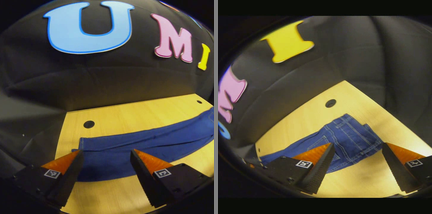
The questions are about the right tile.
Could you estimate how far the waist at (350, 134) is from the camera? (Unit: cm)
Roughly 24.0 centimeters.
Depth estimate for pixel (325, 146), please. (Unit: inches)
Roughly 5.5 inches.
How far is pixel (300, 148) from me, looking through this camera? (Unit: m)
Roughly 0.305 meters.
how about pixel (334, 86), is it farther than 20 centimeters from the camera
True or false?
True.
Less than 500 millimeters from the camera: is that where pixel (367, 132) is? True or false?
True.
